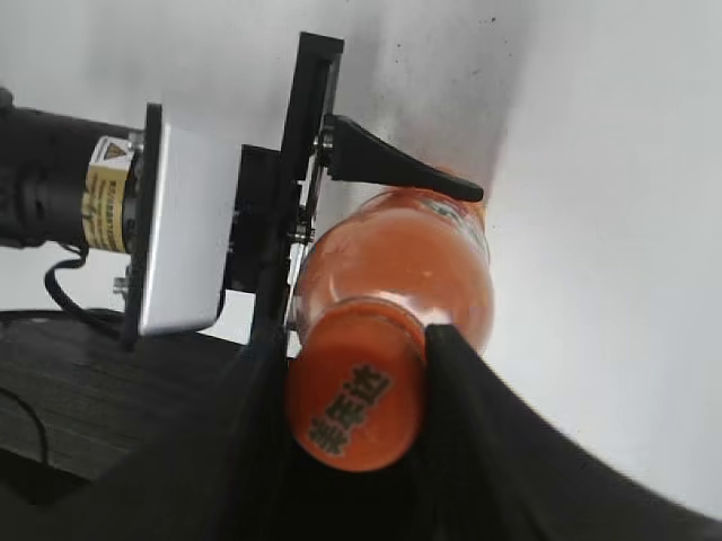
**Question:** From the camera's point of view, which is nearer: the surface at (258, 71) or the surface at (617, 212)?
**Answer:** The surface at (617, 212)

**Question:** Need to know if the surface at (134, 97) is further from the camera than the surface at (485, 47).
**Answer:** Yes

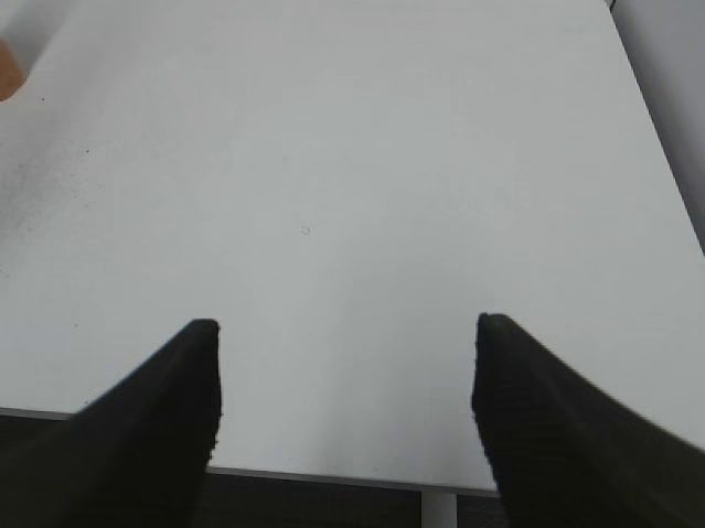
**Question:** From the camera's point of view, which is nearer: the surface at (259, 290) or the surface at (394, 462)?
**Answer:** The surface at (394, 462)

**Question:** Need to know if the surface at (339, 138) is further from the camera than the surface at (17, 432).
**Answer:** Yes

